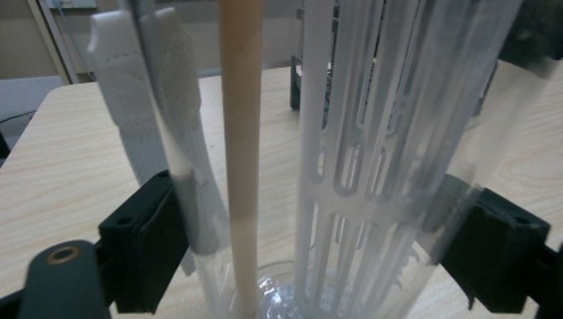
Farther one, the spot at pixel (47, 43) or the spot at pixel (165, 186)? Answer in a sentence. -> Between the spot at pixel (47, 43) and the spot at pixel (165, 186), the object deeper in the scene is the spot at pixel (47, 43).
Find the distance between the spot at pixel (44, 109) and the camera. Answer in a sentence. -> The z-distance from the camera to the spot at pixel (44, 109) is 12.2 in.
Quick one: depth of the spot at pixel (12, 153)? Answer in a sentence. -> The range from the camera to the spot at pixel (12, 153) is 9.4 in.
